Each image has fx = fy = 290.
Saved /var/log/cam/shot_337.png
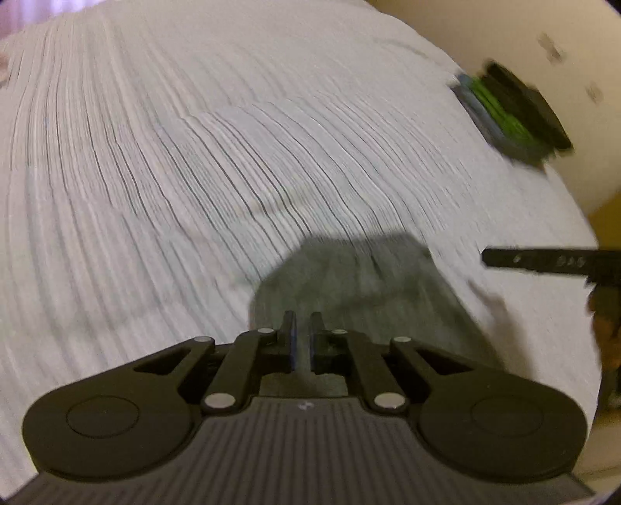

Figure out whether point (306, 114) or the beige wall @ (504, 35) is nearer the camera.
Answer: point (306, 114)
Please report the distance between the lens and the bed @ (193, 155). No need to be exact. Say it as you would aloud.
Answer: twenty-nine centimetres
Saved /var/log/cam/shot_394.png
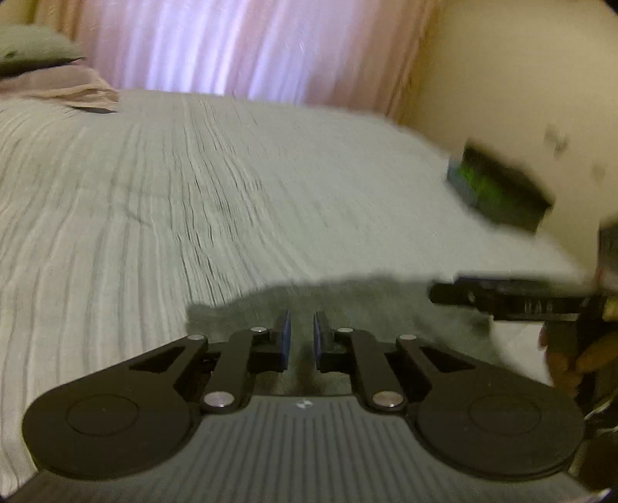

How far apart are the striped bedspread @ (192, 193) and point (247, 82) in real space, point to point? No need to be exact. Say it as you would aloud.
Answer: one hundred forty-eight centimetres
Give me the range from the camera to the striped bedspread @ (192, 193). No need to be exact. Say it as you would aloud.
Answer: thirty-five centimetres
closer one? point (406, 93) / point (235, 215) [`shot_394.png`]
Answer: point (235, 215)
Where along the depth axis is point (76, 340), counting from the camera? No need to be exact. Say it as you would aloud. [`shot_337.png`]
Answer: sixteen centimetres
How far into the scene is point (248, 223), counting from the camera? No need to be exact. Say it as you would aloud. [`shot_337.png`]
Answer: twenty-seven centimetres
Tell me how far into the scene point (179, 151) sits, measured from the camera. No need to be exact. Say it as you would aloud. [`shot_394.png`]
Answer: forty-five centimetres
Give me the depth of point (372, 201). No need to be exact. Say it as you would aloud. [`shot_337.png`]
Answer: thirty-four centimetres
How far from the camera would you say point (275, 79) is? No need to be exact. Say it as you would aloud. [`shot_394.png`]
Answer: one hundred fifty-five centimetres
